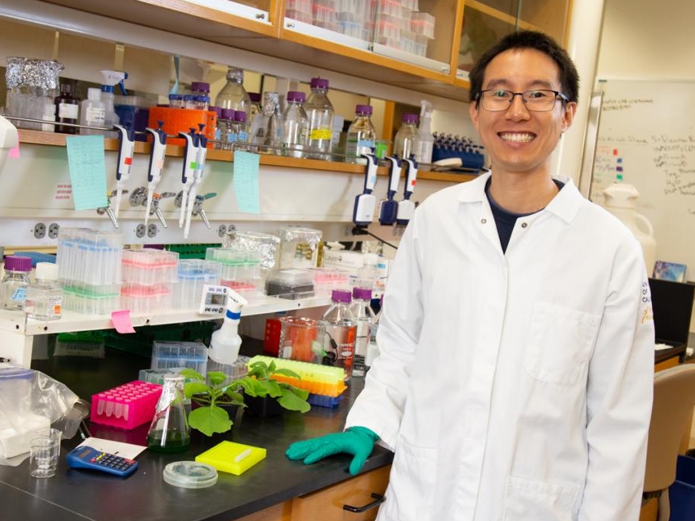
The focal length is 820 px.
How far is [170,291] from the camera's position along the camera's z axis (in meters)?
1.95

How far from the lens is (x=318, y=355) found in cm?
226

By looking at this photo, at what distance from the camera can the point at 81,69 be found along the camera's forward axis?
2194 mm

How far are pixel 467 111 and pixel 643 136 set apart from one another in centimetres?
206

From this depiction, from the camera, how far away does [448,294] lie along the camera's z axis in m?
1.68

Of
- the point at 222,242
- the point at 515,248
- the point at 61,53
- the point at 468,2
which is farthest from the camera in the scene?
the point at 468,2

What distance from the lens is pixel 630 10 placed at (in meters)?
5.26

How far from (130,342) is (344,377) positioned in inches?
25.5

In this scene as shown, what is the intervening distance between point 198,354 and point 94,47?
903 millimetres

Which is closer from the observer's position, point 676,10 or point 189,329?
point 189,329

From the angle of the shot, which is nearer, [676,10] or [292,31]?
[292,31]

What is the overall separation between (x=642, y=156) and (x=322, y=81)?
3.15m

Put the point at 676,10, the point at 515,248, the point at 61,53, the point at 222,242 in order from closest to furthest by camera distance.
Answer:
the point at 515,248, the point at 61,53, the point at 222,242, the point at 676,10

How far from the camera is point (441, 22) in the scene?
2.94 metres

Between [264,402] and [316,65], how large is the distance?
137cm

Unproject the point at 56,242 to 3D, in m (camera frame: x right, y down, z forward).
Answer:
(-0.72, -0.04, 2.00)

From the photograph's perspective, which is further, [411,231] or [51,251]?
[51,251]

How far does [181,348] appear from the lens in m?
2.02

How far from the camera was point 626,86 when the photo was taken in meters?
5.22

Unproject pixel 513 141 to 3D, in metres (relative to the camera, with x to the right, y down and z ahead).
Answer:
(0.32, -0.23, 1.61)

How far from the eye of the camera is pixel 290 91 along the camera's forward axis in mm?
2590

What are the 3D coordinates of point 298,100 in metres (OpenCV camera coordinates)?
(-0.15, -0.50, 2.55)

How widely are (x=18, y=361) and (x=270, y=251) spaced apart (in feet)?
3.05
